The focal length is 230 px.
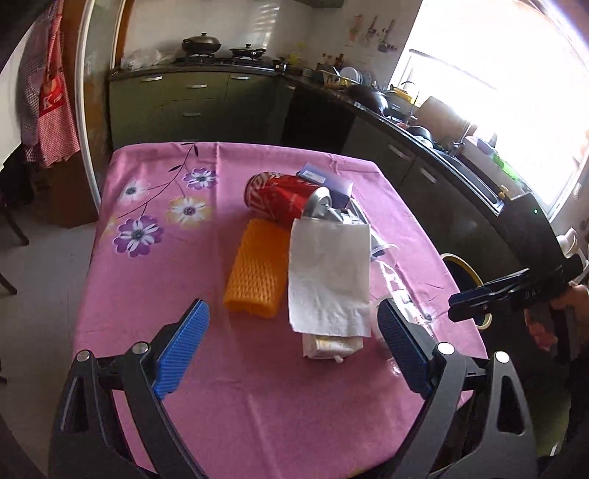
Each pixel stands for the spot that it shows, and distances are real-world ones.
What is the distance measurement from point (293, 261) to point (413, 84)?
1642 millimetres

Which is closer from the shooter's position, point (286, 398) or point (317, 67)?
point (286, 398)

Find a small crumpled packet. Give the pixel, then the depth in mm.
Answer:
(330, 345), 195 mm

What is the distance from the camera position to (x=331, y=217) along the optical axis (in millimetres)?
265

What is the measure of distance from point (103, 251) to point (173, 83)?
1.515 m

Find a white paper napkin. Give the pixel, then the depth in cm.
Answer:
[330, 273], 24.1 cm

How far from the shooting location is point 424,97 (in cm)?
115.0

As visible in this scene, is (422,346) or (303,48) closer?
(422,346)

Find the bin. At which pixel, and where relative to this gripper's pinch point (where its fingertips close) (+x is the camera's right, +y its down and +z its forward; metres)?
(464, 265), offset (0.495, 0.036, 0.381)

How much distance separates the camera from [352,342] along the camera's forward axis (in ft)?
0.667

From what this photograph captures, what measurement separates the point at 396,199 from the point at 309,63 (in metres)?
1.921

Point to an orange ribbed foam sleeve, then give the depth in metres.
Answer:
(256, 273), 0.239 metres

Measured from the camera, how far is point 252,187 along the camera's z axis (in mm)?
295

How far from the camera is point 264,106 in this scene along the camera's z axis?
159.5 cm

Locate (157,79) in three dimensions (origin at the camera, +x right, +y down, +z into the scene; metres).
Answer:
(-0.905, -1.082, 1.018)

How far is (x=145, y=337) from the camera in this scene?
0.582 ft

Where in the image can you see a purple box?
[324, 182]

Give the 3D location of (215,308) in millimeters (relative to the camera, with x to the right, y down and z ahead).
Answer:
(-82, 72, 225)

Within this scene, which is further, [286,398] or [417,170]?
[417,170]

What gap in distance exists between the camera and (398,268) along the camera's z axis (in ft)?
1.131

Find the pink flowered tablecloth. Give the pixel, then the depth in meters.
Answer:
[258,405], 0.168 meters

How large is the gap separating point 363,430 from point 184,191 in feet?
1.341

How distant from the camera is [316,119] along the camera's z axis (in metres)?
1.244
